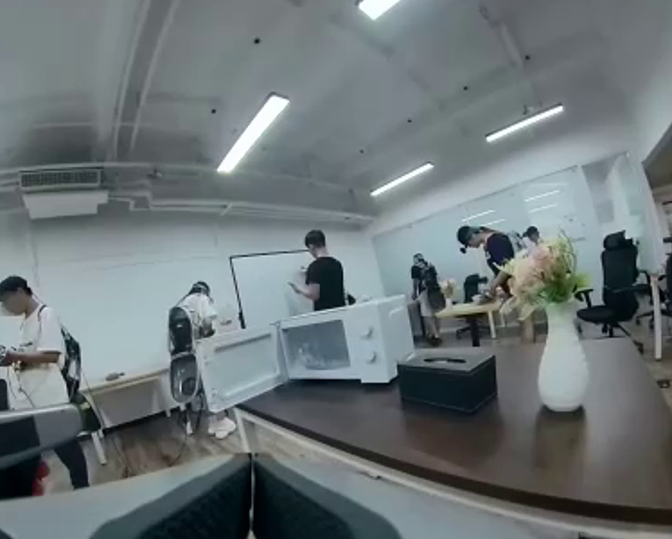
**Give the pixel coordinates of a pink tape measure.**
pink tape measure not found

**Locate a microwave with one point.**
x=349, y=344

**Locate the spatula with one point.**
not visible

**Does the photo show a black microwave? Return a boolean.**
false

